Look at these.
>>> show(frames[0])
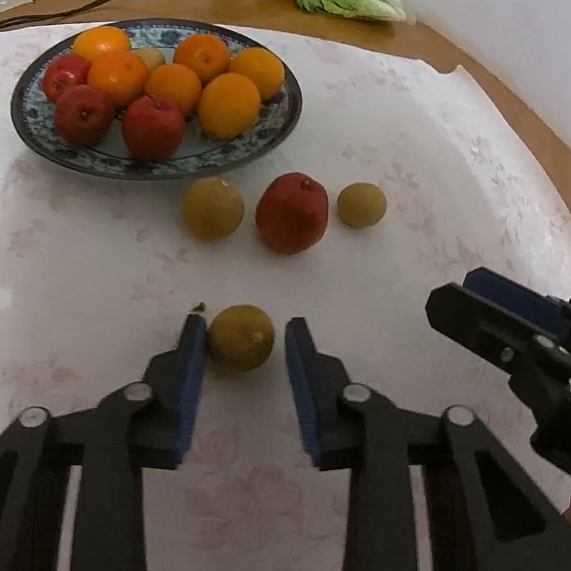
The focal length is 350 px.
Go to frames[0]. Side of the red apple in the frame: left.
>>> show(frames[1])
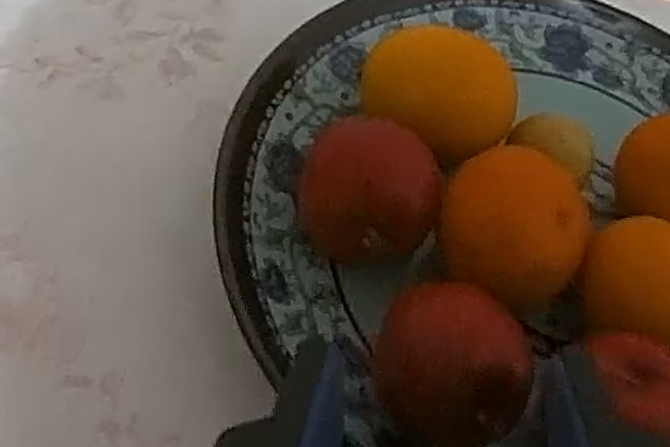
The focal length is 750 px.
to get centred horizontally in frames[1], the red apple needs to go left.
